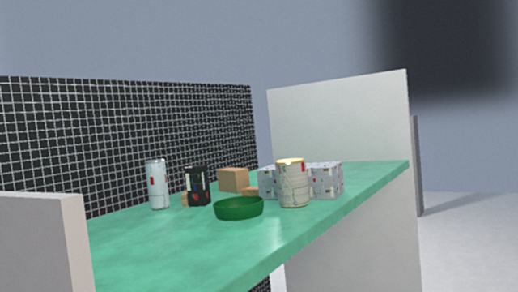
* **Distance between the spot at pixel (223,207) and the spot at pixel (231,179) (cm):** 23.9 centimeters
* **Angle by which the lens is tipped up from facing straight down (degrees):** 86°
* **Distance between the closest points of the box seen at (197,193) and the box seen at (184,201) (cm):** 0.7 centimeters
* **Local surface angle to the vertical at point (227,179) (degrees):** 0°
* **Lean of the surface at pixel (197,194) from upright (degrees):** 0°
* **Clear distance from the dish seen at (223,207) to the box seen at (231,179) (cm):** 20.1 centimeters
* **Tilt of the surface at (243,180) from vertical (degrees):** 0°
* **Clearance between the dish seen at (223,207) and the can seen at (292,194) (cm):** 4.1 centimeters
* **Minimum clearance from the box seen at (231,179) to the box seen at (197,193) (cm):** 11.0 centimeters
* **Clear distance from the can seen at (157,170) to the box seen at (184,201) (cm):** 3.7 centimeters
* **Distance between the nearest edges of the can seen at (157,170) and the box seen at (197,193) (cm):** 5.9 centimeters
